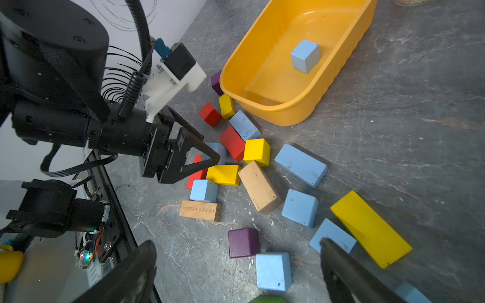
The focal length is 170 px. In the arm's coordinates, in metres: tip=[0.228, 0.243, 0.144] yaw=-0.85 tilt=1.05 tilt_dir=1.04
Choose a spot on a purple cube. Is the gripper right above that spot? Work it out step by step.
Purple cube: at (243, 242)
Where the gripper would land: (292, 249)
Offset right in the image ≈ -0.049 m
Offset up in the image ≈ 0.006 m
Image right, in the arm's axes = (cos(yaw), sin(yaw)) = (cos(-0.85), sin(-0.85)) = (0.660, -0.751)
Image up, in the arm's axes = (-sin(yaw), cos(yaw)) = (0.751, 0.660)
Move = offset right × image right + offset up × image up = -0.049 × (0.660, -0.751) + 0.006 × (0.751, 0.660) = (-0.028, 0.041) m
Target = tip + move = (0.228, 0.243) + (-0.028, 0.041) = (0.200, 0.284) m
Distance to move = √((-0.028)² + 0.041²) = 0.050 m
Lined up (within 0.02 m)? 0.050 ≥ 0.02, so no
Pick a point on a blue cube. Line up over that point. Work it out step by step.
Blue cube: at (273, 271)
Where the gripper would land: (292, 249)
Offset right in the image ≈ -0.015 m
Offset up in the image ≈ -0.019 m
Image right, in the arm's axes = (cos(yaw), sin(yaw)) = (cos(-0.85), sin(-0.85)) = (0.660, -0.751)
Image up, in the arm's axes = (-sin(yaw), cos(yaw)) = (0.751, 0.660)
Move = offset right × image right + offset up × image up = -0.015 × (0.660, -0.751) + (-0.019) × (0.751, 0.660) = (-0.024, -0.001) m
Target = tip + move = (0.228, 0.243) + (-0.024, -0.001) = (0.204, 0.242) m
Distance to move = √((-0.024)² + (-0.001)²) = 0.024 m
Lined up before the move (within 0.02 m)? 0.024 ≥ 0.02, so no
